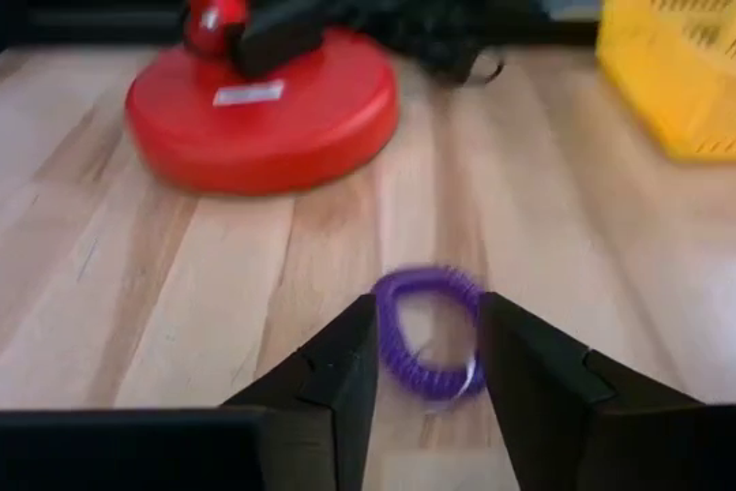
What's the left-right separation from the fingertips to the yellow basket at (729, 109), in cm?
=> right: 14.1
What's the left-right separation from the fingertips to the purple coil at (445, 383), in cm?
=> right: 0.5
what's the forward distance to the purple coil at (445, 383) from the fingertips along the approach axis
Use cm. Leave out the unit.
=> 2.4
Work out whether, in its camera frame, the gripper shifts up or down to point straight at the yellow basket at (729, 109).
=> up
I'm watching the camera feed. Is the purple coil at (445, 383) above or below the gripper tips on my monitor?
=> below
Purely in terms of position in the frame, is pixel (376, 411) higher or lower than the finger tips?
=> lower
